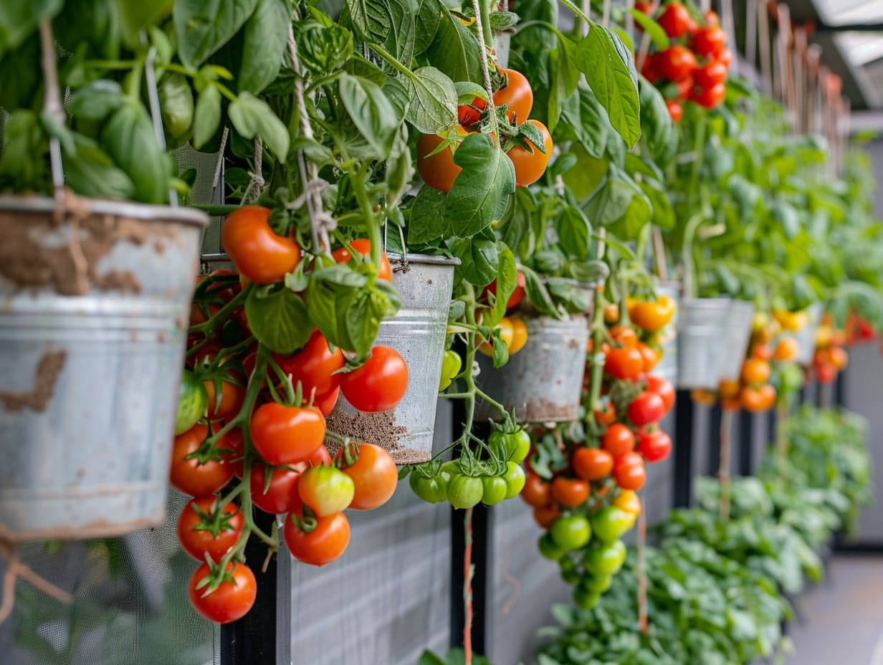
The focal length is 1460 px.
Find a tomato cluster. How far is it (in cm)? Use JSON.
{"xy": [269, 426], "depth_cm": 112.1}
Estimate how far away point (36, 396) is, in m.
0.958
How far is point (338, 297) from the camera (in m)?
1.096
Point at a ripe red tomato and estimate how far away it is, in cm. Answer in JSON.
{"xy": [258, 246], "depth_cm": 109.9}
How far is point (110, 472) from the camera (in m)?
0.983
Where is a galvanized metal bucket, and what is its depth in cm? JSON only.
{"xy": [419, 358], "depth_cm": 132.6}
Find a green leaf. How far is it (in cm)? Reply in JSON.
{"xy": [612, 79], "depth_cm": 135.4}
